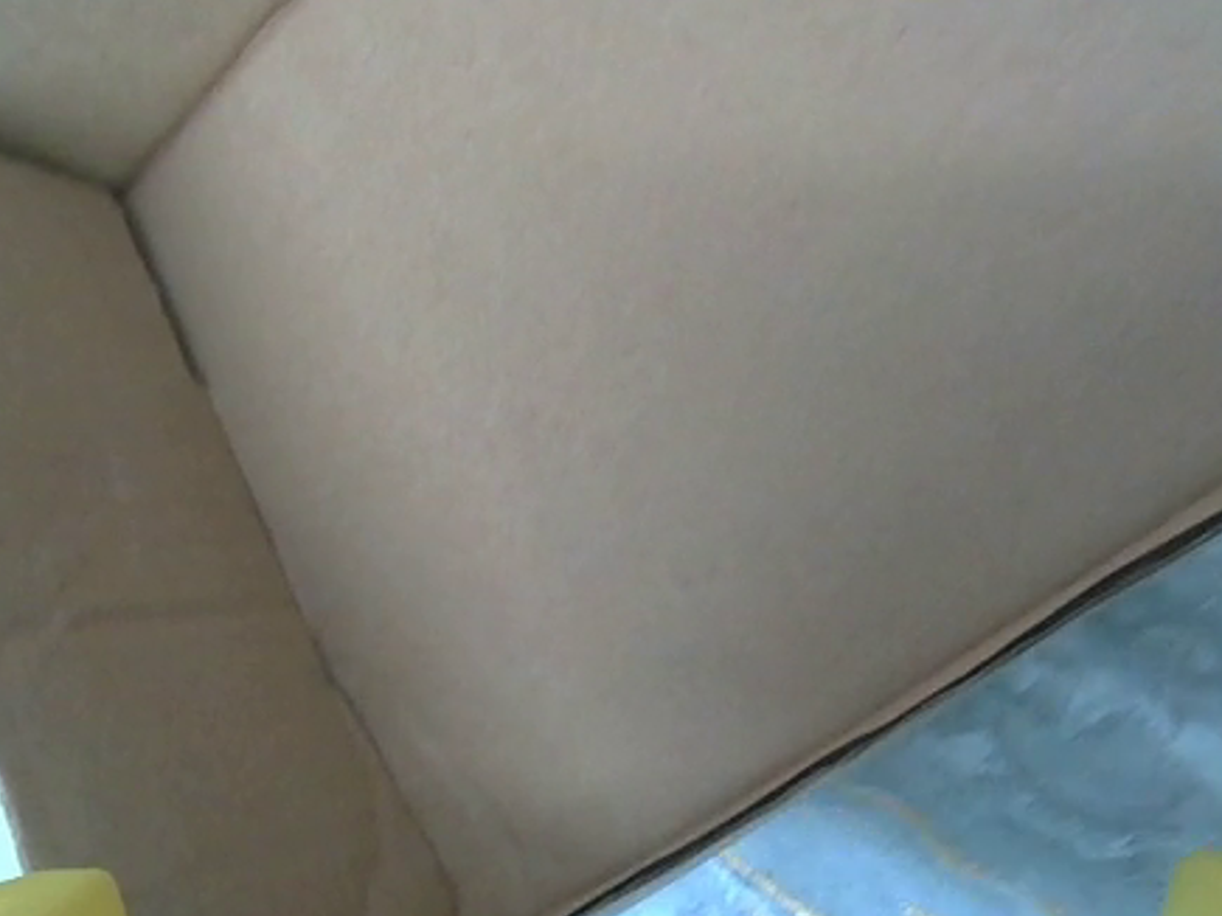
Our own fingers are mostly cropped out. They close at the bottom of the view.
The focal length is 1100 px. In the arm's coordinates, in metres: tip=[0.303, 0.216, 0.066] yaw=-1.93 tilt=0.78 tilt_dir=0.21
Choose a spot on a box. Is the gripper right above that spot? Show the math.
Box: pixel (532, 316)
Spot straight below the gripper: (831, 847)
Gap right in the image: about -0.040 m
Gap up in the image: about 0.076 m
Image right, in the arm's axes = (cos(yaw), sin(yaw)) = (cos(-1.93), sin(-1.93)) = (-0.352, -0.936)
Image up, in the arm's axes = (-sin(yaw), cos(yaw)) = (0.936, -0.352)
Move = gap right * image right + gap up * image up = -0.040 * (-0.352, -0.936) + 0.076 * (0.936, -0.352) = (0.085, 0.011) m
New position = tip + move = (0.303, 0.216) + (0.085, 0.011) = (0.388, 0.227) m
Length of the move = sqrt(0.085^2 + 0.011^2) = 0.086 m
Lined up (within 0.02 m)? 0.086 >= 0.02, so no
